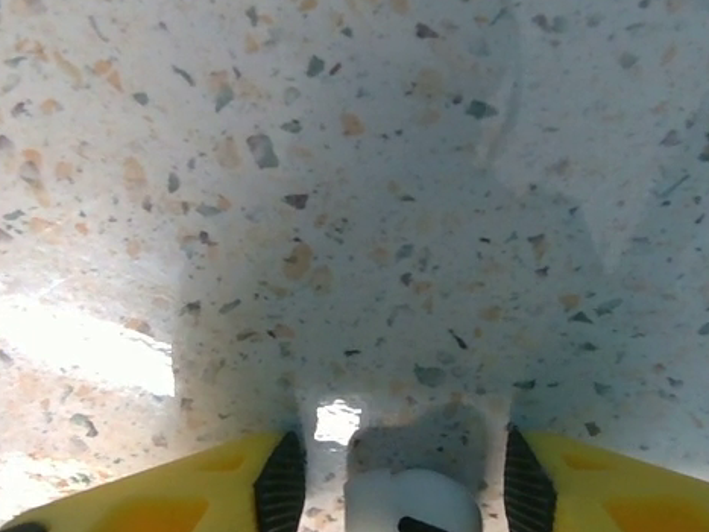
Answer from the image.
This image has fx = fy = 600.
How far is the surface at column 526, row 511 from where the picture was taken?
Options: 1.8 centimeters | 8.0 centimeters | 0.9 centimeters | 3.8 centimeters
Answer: 8.0 centimeters
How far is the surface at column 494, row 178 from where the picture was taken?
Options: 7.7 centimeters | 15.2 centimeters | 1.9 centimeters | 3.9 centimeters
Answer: 7.7 centimeters
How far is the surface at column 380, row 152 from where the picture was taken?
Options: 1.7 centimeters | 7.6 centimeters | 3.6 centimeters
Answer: 7.6 centimeters
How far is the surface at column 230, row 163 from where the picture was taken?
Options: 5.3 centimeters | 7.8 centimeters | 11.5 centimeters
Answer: 7.8 centimeters
